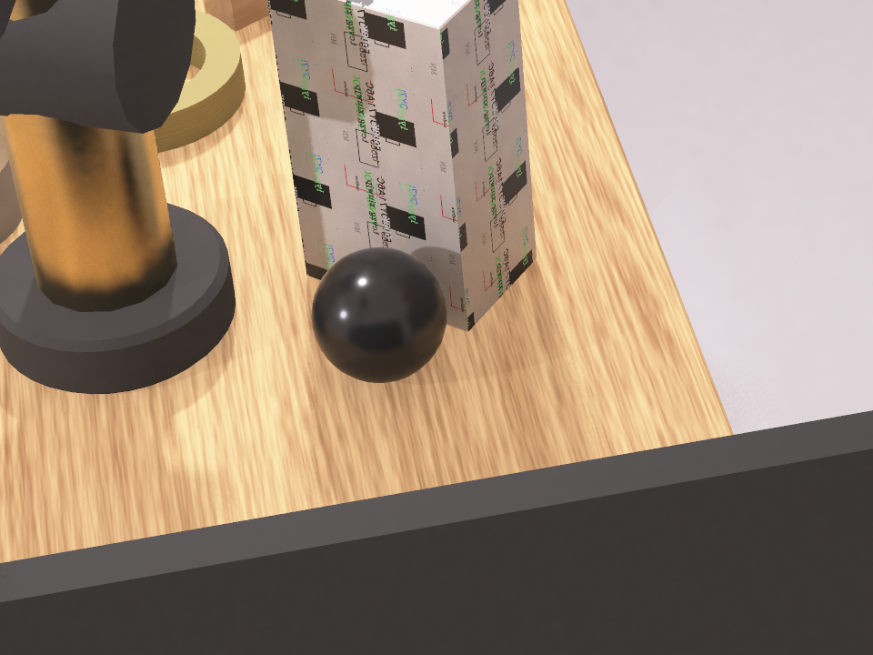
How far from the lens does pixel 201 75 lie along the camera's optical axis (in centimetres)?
147.7

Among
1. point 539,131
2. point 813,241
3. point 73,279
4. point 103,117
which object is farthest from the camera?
point 813,241

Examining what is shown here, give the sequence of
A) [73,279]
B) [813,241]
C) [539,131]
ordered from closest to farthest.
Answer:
[73,279] → [539,131] → [813,241]

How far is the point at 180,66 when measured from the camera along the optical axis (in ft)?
4.117

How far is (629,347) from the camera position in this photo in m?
1.304

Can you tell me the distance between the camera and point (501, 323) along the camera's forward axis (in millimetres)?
1326

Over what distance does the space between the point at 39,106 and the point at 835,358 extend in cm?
140.8

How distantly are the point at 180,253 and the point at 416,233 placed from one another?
126 mm

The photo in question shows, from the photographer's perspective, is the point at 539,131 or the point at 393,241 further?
the point at 539,131

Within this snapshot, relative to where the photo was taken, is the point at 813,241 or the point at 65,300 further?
the point at 813,241

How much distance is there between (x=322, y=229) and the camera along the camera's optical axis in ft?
4.391

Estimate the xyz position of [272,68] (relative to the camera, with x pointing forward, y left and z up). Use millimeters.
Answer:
(1520, 95, 150)

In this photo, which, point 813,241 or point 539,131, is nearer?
point 539,131

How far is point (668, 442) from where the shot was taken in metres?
1.248

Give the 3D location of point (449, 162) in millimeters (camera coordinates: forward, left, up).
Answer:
(1255, -6, 79)

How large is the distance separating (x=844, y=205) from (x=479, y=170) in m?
1.455

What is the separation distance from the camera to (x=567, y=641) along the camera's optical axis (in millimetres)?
989

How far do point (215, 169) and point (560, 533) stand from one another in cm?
54.7

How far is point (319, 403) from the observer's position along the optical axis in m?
1.290

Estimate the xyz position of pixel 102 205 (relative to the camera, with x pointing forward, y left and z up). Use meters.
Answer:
(1.263, 0.161, 0.059)

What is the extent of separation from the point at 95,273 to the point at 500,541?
40.1 centimetres

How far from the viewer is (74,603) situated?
0.934 m

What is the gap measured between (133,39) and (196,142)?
0.273 meters
